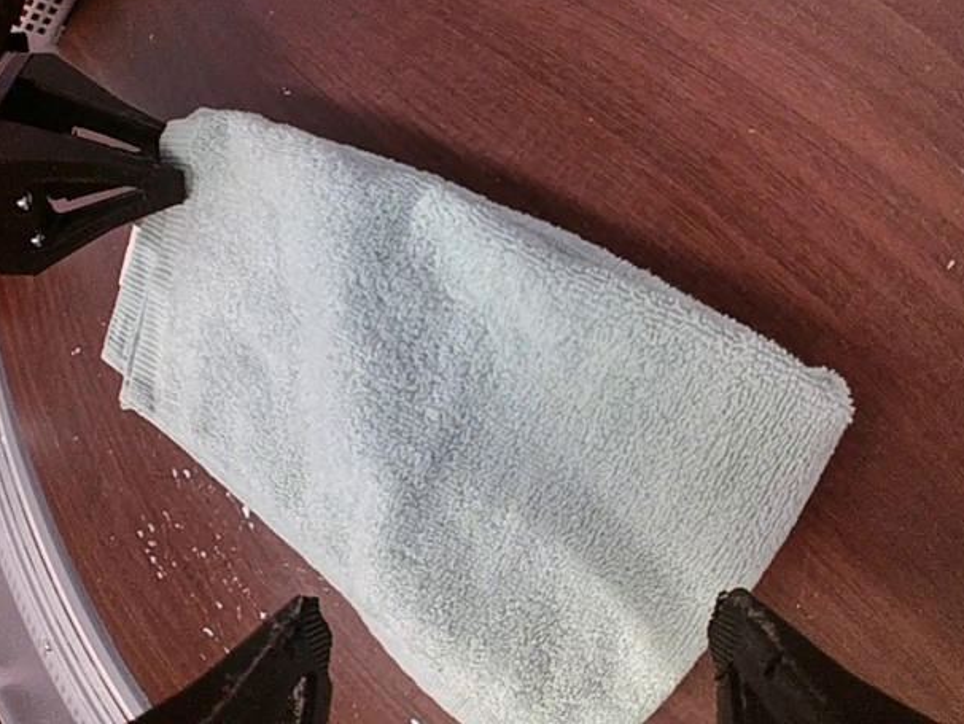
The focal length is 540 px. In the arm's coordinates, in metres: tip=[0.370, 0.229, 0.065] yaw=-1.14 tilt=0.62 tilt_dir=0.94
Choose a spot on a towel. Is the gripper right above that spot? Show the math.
Towel: pixel (527, 452)
Spot straight below the gripper: (563, 577)
Offset right in the image ≈ -0.008 m
Offset up in the image ≈ 0.031 m
Image right, in the arm's axes = (cos(yaw), sin(yaw)) = (cos(-1.14), sin(-1.14)) = (0.418, -0.909)
Image up, in the arm's axes = (-sin(yaw), cos(yaw)) = (0.909, 0.418)
Move = offset right * image right + offset up * image up = -0.008 * (0.418, -0.909) + 0.031 * (0.909, 0.418) = (0.025, 0.020) m
Target = tip + move = (0.370, 0.229) + (0.025, 0.020) = (0.395, 0.249) m
Length of the move = sqrt(0.025^2 + 0.020^2) = 0.032 m
Lined up (within 0.02 m)? 0.032 >= 0.02, so no
